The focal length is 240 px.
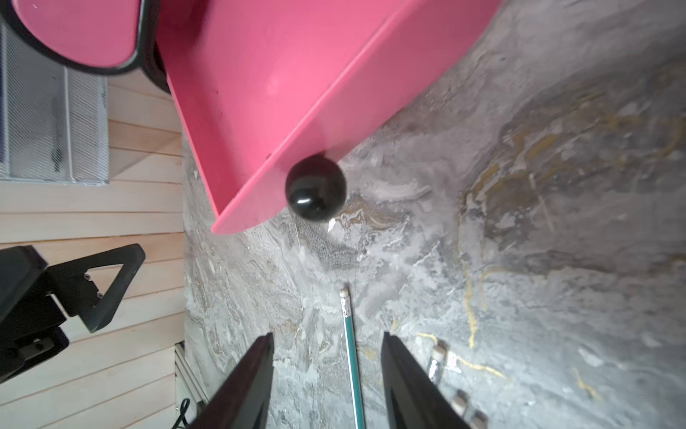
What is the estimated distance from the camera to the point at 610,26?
95mm

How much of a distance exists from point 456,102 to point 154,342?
752mm

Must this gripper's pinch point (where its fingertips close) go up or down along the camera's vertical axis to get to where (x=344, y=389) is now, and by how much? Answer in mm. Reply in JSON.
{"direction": "down", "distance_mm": 92}

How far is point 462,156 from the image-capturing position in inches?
5.31

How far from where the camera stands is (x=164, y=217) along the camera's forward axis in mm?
588

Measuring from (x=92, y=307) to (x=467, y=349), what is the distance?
0.969 ft

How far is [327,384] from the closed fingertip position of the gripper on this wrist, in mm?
158

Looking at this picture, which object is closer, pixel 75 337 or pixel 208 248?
pixel 208 248

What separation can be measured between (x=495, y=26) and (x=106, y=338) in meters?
0.78

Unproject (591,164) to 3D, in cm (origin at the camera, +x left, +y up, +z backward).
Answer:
(-11.0, 1.8, -10.0)

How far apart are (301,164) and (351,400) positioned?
0.630 ft

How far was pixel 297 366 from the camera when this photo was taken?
0.830 ft

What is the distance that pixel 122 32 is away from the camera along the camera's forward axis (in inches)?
5.84

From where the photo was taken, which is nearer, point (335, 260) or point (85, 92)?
point (335, 260)

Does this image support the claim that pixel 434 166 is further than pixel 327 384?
No

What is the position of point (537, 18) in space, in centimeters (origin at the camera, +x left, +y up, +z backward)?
(-9.7, 8.3, -11.1)

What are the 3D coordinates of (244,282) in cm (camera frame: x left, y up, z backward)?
(12.1, -9.5, -34.3)

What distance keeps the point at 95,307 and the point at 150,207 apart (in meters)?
0.43

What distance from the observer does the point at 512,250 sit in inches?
4.71

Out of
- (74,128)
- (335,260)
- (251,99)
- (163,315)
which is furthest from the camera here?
(163,315)

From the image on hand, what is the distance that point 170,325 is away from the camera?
601mm

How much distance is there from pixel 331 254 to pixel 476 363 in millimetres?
122

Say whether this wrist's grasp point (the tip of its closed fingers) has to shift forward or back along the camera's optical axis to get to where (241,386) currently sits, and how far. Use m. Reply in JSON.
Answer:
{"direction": "back", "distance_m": 0.034}

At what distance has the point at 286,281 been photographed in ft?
0.87

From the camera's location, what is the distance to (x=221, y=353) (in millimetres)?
410

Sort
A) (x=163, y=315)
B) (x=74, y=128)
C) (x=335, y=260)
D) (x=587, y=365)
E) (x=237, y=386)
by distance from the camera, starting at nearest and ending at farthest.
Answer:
(x=237, y=386)
(x=587, y=365)
(x=335, y=260)
(x=74, y=128)
(x=163, y=315)

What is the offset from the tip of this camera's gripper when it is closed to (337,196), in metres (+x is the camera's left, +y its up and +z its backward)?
(-0.003, 0.057, -0.015)
